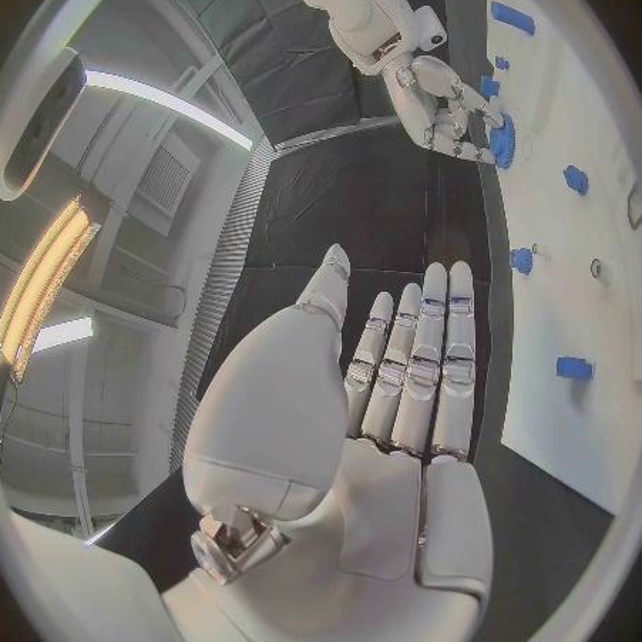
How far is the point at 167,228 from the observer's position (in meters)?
1.430

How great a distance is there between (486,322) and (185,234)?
2.226 m

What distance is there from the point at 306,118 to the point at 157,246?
1.549m

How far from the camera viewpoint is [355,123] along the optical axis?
1.002 m

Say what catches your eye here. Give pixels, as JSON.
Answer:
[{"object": "gear", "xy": [503, 140]}]

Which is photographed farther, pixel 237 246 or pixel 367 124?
pixel 237 246

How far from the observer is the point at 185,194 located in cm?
151.5

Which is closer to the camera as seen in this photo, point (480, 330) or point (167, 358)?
point (480, 330)

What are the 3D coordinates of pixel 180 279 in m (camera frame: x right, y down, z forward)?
(-1.297, -0.311, 1.496)

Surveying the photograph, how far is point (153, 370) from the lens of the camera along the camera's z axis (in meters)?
1.276

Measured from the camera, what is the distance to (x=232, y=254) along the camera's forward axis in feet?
4.204

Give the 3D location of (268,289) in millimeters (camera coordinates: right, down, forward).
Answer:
(-285, -138, 1022)

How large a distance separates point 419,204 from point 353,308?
454 millimetres

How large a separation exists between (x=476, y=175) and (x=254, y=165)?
1663 millimetres

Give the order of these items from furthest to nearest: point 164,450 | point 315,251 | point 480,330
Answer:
point 164,450 > point 315,251 > point 480,330

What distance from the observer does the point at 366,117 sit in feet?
3.202

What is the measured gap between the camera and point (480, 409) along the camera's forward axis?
0.462 metres

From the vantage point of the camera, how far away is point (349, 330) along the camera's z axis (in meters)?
0.762
